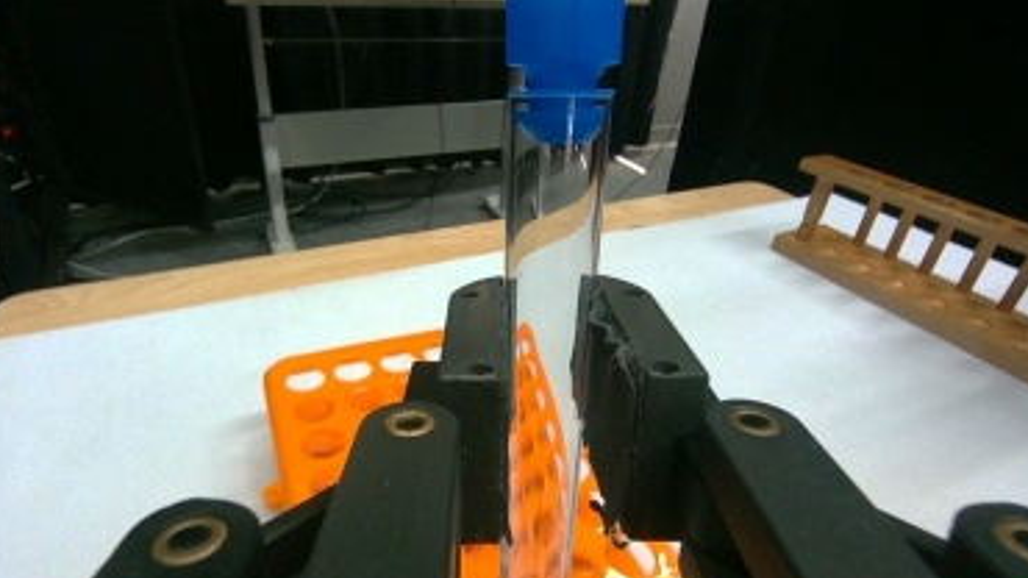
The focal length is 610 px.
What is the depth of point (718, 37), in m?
1.45
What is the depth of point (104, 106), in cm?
155.4
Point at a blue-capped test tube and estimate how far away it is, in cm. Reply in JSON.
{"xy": [565, 9], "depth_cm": 6.7}
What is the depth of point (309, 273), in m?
0.50
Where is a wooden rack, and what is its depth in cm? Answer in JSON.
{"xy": [1023, 343], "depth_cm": 41.3}
